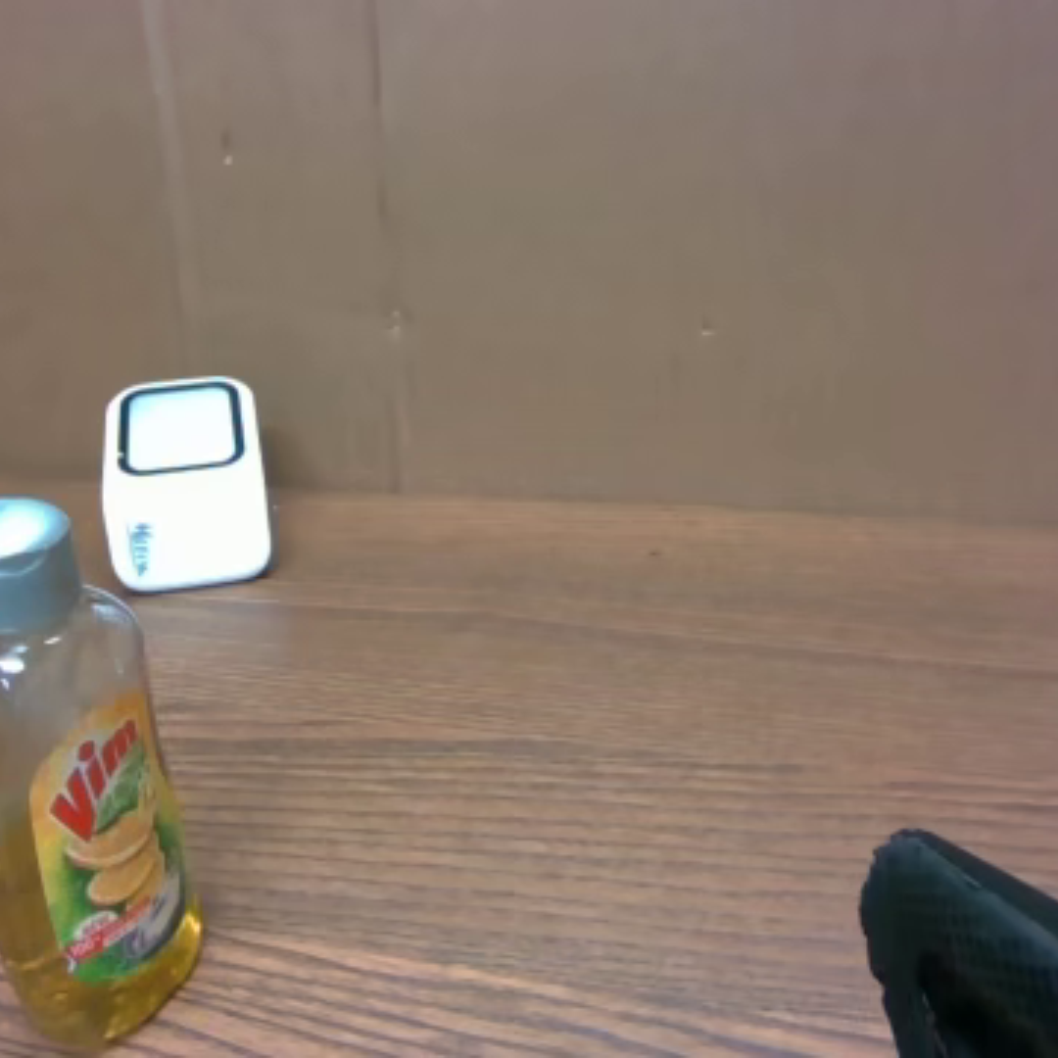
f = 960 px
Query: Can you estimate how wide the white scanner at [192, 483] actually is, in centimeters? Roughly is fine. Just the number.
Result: 9
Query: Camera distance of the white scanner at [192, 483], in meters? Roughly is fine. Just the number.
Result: 0.53
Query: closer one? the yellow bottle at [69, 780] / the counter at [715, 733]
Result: yellow bottle
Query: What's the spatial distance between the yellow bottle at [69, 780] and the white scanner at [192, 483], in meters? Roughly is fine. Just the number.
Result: 0.29
